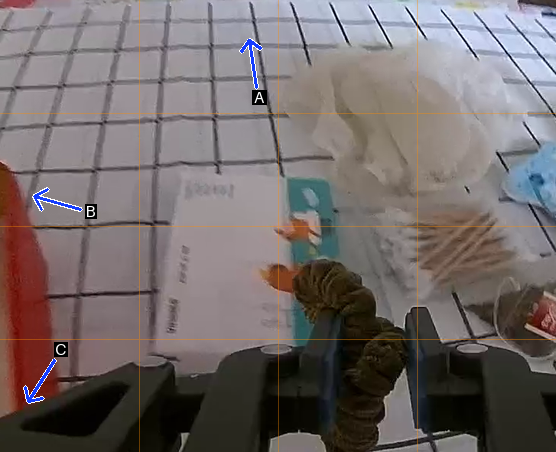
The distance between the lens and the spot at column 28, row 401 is 179 mm.
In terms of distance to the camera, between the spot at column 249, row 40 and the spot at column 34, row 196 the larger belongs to the spot at column 249, row 40.
